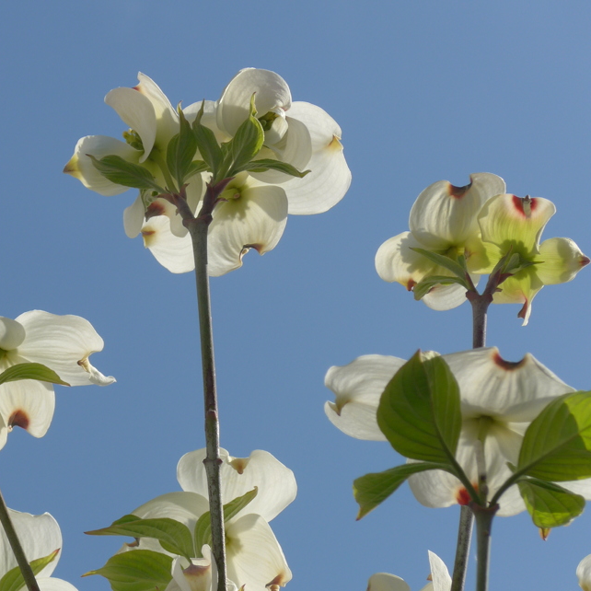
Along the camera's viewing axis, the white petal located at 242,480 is 14.6 in out.
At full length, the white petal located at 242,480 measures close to 1.6 in.
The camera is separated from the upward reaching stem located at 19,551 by 12.6 in.
